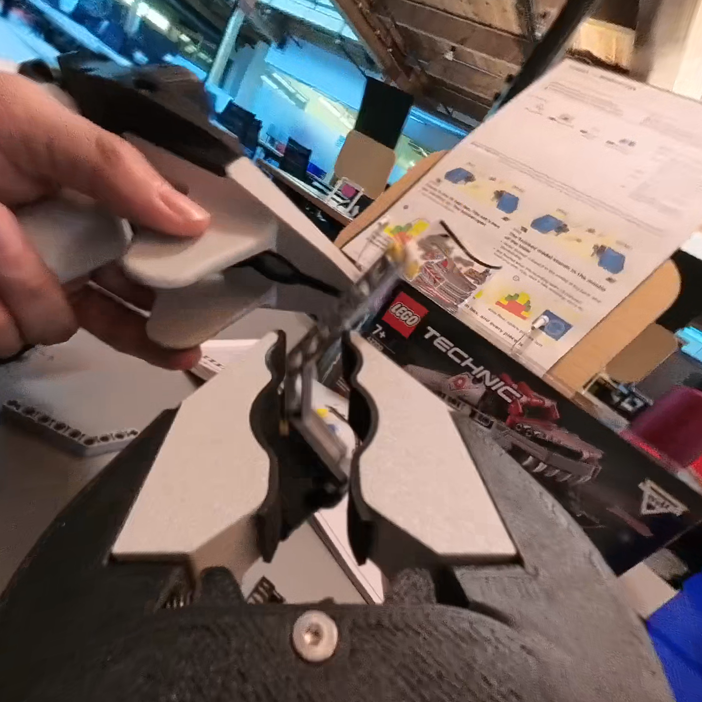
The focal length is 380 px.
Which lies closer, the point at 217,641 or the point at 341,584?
the point at 217,641

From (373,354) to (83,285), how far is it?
0.123m

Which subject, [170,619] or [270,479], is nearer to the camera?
[170,619]

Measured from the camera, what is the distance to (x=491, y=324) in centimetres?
44.3

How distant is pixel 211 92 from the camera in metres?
4.861

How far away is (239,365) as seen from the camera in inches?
4.19

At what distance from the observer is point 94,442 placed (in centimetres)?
18.5

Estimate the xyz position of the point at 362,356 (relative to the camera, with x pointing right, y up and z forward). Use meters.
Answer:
(0.003, -0.002, 0.115)

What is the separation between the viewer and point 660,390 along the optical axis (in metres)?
2.177

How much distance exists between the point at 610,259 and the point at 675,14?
142.59 inches

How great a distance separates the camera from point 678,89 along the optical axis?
3501 millimetres

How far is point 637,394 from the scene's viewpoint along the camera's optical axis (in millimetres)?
2267

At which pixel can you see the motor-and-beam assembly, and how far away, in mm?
[314,425], 125 mm

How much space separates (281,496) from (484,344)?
238 mm

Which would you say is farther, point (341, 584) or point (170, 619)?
point (341, 584)

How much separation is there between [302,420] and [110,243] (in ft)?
0.321

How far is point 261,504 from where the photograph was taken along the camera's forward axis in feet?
0.224

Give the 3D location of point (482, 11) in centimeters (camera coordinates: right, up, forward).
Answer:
(153.8, 406.0, 502.2)
